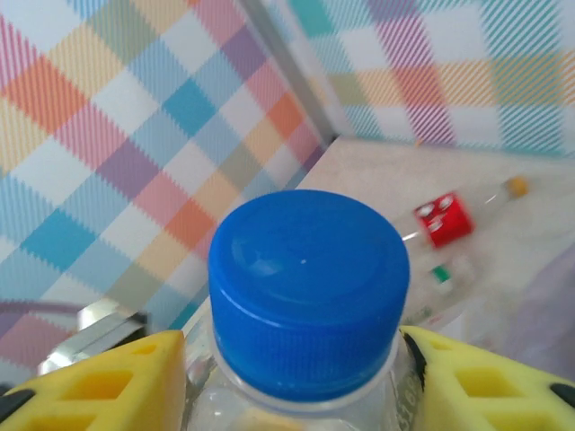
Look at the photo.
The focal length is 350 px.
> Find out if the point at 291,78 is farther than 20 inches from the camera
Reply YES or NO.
YES
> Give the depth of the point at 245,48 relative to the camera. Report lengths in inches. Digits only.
29.7
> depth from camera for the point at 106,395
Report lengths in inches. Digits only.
2.8
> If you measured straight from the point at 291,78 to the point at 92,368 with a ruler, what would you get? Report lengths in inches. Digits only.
33.2
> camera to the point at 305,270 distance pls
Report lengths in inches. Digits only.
2.6
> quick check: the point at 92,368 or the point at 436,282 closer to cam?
point at 92,368
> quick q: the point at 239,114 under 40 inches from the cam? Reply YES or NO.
YES
